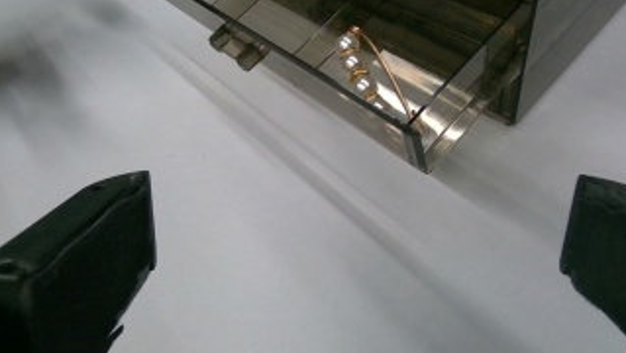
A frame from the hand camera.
the drawer at (x=330, y=44) camera distance - 26.3 centimeters
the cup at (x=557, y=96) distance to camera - Can't see any cup
the surface at (x=615, y=134) distance from viewpoint - 18.8 centimeters
